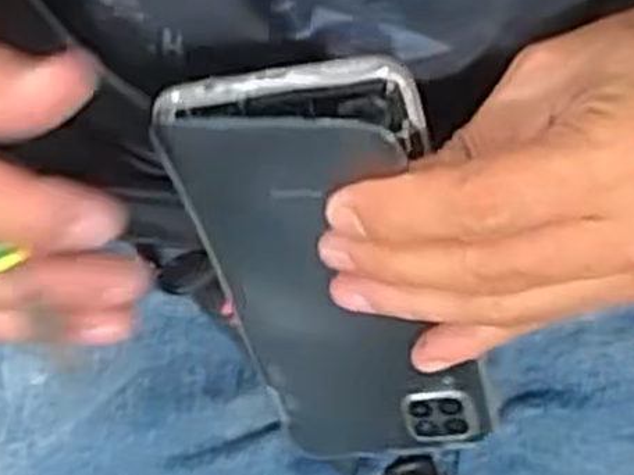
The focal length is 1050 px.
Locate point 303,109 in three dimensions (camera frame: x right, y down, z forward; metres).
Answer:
(-0.004, -0.035, 0.288)

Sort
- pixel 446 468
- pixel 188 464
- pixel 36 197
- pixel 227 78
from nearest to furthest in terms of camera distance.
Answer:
pixel 36 197, pixel 227 78, pixel 188 464, pixel 446 468

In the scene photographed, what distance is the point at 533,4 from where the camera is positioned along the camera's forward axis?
308 millimetres

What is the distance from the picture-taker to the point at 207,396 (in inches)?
15.04

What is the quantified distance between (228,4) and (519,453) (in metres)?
0.204

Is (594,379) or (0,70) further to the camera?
(594,379)

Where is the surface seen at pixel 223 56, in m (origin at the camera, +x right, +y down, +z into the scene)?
(-0.029, -0.055, 0.320)

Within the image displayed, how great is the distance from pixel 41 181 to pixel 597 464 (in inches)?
9.17

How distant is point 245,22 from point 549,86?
0.093 metres

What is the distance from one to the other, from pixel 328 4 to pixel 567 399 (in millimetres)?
174

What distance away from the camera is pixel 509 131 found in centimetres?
28.5

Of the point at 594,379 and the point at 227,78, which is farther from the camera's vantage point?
the point at 594,379

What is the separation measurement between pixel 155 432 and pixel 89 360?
0.119ft

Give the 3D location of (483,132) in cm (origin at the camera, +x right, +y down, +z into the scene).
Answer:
(4.6, -2.9, 28.8)

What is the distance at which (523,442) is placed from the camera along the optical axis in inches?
15.72

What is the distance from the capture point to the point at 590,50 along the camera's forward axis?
0.914ft

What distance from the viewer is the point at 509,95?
0.287 meters

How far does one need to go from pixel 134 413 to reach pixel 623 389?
0.176 metres

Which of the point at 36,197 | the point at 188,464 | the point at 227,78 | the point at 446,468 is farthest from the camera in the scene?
the point at 446,468

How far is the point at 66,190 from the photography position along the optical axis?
0.257 meters

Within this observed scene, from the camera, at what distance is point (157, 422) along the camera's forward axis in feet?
1.243

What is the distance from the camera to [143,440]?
378 millimetres

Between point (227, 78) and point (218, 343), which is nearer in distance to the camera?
point (227, 78)
